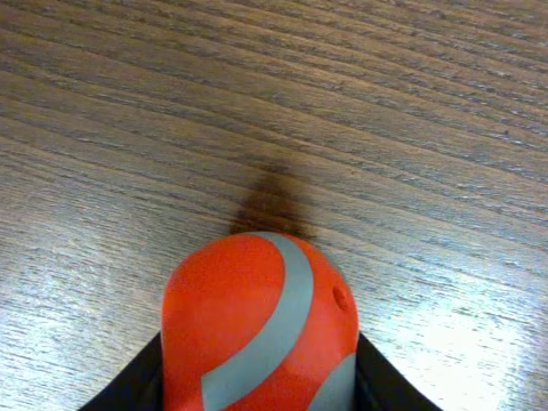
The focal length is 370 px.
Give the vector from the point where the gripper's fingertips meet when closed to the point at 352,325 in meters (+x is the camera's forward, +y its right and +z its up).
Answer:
(-0.017, 0.020, 0.009)

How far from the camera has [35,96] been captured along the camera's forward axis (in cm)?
10.7

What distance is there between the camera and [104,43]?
0.332 ft

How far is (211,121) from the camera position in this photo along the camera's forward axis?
0.107m

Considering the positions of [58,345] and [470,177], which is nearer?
[470,177]

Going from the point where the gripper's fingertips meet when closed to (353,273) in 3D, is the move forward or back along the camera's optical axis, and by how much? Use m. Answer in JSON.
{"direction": "forward", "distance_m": 0.023}

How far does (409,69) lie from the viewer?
0.099 metres

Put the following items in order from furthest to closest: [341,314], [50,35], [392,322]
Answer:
[392,322] > [50,35] > [341,314]

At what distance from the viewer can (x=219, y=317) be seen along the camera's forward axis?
7.0 centimetres

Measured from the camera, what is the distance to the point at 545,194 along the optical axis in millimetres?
108

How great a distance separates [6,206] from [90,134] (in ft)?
0.134

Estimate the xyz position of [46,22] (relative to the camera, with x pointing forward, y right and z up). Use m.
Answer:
(0.099, -0.063, 0.050)

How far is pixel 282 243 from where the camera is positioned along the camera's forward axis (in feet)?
0.278

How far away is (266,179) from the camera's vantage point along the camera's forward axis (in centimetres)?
11.1

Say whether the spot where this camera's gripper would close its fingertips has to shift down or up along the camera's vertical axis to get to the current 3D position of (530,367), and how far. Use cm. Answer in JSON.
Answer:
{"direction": "down", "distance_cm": 2.1}

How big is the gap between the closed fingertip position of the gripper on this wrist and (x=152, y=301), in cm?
5.1

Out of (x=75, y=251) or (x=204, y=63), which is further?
(x=75, y=251)

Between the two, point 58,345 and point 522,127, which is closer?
point 522,127

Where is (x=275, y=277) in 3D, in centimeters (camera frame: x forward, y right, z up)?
(7.5, 0.0, -1.5)

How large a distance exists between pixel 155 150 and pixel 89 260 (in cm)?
4.7

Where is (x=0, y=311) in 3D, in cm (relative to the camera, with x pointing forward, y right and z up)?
(13.3, -10.1, -3.9)

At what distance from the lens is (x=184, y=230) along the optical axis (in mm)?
118

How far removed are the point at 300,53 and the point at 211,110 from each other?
0.029m

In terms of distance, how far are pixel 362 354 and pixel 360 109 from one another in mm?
64

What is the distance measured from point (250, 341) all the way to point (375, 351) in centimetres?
2.5

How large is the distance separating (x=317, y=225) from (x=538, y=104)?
0.068m

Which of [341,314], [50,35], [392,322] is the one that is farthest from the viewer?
[392,322]
